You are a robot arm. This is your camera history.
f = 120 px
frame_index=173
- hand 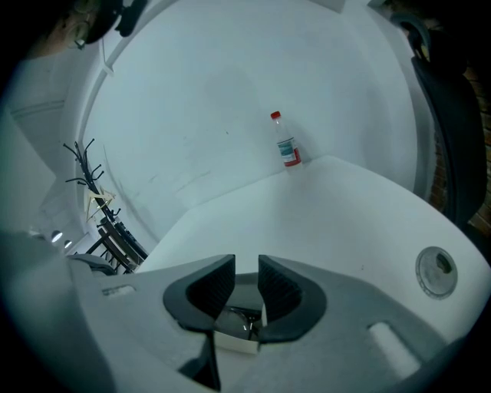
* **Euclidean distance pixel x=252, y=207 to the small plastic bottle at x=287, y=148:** 24 centimetres
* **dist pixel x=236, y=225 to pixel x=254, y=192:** 18 centimetres
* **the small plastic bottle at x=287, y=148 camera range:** 38 centimetres
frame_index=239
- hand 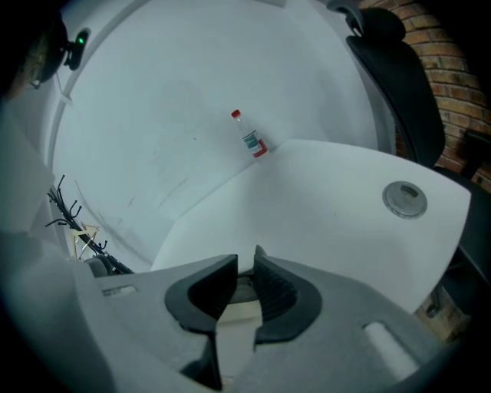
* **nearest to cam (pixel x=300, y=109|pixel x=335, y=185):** pixel x=335, y=185
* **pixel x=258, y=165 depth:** 50 centimetres
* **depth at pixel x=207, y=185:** 59 centimetres
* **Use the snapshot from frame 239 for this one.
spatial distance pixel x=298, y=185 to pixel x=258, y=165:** 27 centimetres
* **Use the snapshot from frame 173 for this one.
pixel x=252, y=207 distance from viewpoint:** 37 centimetres
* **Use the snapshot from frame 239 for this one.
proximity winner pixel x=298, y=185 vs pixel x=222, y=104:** pixel x=298, y=185
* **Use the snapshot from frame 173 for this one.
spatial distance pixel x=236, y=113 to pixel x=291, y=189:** 39 centimetres
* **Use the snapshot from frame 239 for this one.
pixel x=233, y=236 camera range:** 27 centimetres
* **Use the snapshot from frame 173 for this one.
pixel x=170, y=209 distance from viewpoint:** 73 centimetres
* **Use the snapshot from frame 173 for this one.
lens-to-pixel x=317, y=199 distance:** 26 centimetres
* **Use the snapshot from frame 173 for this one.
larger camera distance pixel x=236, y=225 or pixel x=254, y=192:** pixel x=254, y=192
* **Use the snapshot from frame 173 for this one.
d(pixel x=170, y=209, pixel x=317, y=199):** 85 centimetres
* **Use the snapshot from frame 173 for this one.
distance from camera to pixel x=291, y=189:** 36 centimetres
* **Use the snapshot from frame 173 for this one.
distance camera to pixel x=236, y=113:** 44 centimetres
